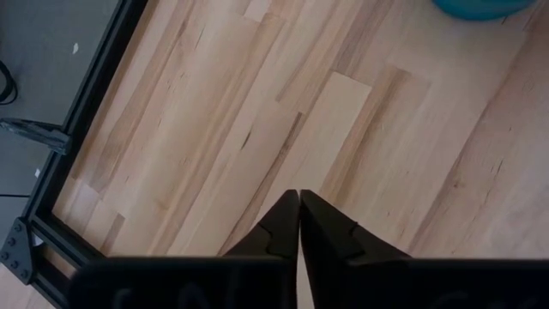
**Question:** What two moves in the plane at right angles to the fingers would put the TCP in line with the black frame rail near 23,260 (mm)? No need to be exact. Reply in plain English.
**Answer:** To point right at the black frame rail near 23,260, I need to shift 326 mm to the left and 182 mm down.

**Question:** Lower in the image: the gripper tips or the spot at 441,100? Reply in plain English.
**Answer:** In the image, the gripper tips appear lower than the spot at 441,100.

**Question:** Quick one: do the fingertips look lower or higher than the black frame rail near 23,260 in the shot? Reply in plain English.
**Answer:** In the shot, the fingertips appear higher than the black frame rail near 23,260.

